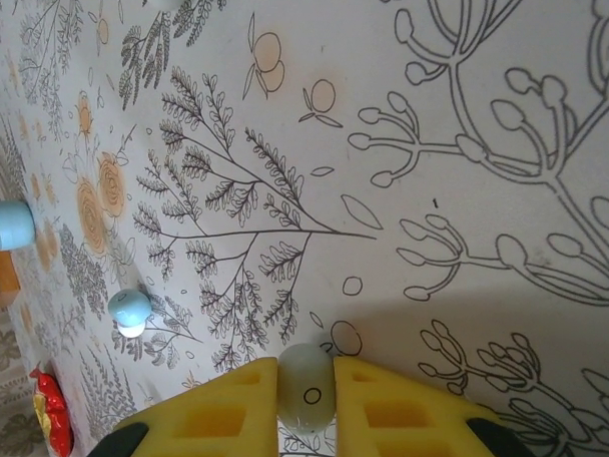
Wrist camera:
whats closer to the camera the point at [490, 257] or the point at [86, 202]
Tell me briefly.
the point at [490, 257]
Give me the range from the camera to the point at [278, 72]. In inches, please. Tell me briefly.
It's 3.6 in away.
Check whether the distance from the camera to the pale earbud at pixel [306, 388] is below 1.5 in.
no
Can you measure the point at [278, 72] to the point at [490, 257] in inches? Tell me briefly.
Estimated: 2.4 in.
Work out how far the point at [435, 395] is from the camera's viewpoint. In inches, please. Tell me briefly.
Depth: 2.8 in.
